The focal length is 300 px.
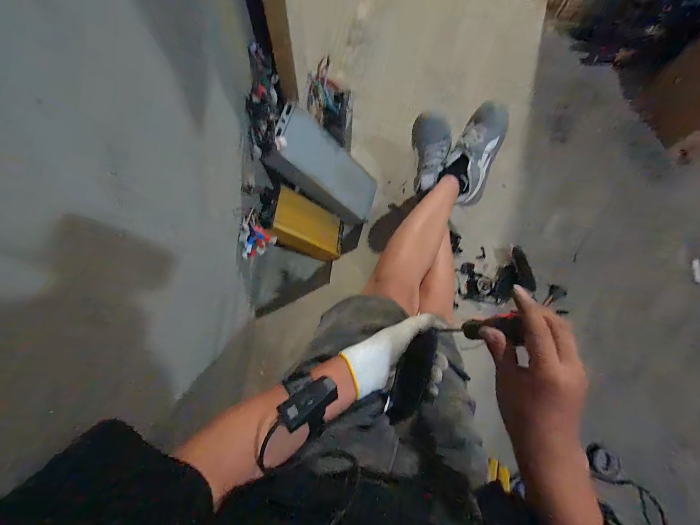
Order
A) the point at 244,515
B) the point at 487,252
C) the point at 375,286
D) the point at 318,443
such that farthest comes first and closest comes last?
the point at 487,252
the point at 375,286
the point at 318,443
the point at 244,515

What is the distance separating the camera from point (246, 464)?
1.085ft

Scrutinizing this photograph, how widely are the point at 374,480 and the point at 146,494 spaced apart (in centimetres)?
23.0

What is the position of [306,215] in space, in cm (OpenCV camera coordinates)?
(-11.0, -11.7, 75.1)

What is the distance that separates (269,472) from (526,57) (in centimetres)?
144.3

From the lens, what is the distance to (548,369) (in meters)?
0.26

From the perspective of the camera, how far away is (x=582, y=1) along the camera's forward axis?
109.1cm

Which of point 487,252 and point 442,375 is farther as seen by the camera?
point 487,252

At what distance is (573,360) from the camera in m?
0.26

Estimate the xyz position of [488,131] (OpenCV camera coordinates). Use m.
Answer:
(0.332, -0.316, 0.722)

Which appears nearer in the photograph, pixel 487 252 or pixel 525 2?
pixel 487 252

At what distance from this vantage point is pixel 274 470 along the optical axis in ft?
1.11

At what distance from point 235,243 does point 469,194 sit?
584mm

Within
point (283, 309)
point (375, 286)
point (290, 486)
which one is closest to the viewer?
point (290, 486)

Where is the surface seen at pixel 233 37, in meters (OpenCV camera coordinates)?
(-0.186, -0.359, 0.478)

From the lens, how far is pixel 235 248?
588 millimetres

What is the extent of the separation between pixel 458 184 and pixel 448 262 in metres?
0.21

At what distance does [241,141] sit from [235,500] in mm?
547

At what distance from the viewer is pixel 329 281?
0.81 metres

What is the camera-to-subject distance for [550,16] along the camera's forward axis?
118.0cm

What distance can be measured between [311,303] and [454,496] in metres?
0.54

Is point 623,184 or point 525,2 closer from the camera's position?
point 623,184

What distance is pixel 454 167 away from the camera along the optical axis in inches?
29.79
